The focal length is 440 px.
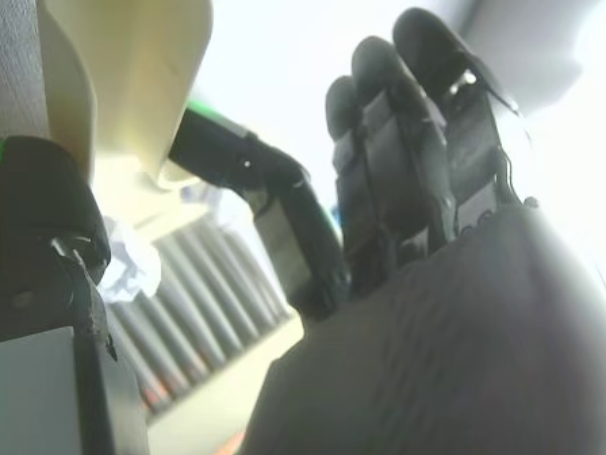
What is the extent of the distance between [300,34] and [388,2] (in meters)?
0.066

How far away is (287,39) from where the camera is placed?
211mm

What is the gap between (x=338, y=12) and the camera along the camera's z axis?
22.1 cm

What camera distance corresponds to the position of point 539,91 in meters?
0.335

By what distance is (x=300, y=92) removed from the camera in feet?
0.838

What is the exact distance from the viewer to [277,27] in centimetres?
20.1

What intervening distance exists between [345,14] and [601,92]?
20.9cm

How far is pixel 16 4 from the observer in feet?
0.402

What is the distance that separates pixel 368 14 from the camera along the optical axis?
241 mm

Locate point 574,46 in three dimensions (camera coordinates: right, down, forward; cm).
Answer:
(19.2, -12.9, 29.1)

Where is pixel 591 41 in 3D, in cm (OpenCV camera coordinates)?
(19.8, -12.8, 28.0)

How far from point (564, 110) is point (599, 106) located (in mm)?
27

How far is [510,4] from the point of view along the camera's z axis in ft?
1.012

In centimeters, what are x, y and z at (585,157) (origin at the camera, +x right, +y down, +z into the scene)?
(23.5, -5.8, 34.4)

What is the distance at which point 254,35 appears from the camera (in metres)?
0.194

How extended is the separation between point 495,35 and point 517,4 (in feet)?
0.100
